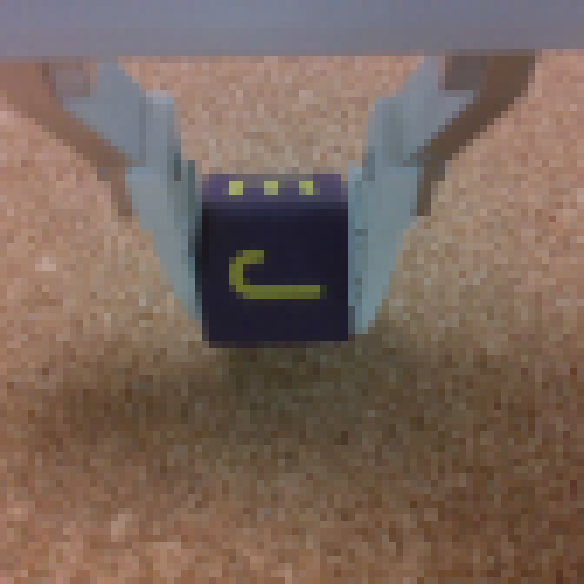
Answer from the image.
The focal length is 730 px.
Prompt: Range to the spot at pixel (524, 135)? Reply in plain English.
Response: I'd say 29.0 cm.

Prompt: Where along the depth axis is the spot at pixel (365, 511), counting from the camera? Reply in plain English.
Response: Close to 18.0 cm.

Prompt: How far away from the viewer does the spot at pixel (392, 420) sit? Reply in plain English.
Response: 19.8 cm from the camera.

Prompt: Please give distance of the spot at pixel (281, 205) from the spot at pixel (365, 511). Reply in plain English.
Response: It's about 7.8 cm.

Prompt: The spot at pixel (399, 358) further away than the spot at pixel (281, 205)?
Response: yes

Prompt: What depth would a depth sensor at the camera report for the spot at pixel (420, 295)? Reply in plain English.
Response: Its depth is about 23.1 cm.

